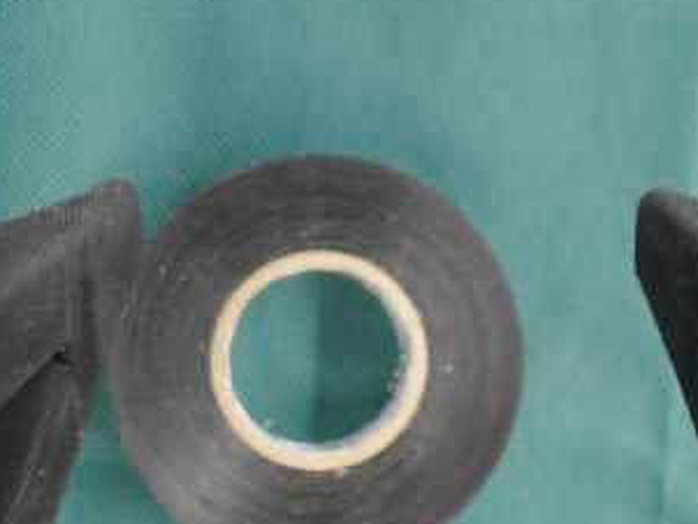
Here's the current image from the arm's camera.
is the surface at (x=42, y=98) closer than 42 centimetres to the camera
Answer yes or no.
yes
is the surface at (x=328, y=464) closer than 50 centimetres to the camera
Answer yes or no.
yes
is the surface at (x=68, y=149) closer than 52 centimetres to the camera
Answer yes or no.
yes
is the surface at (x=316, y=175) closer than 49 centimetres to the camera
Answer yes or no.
yes
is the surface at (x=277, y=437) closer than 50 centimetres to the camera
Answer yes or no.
yes
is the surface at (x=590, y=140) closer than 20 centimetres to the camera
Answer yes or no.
no
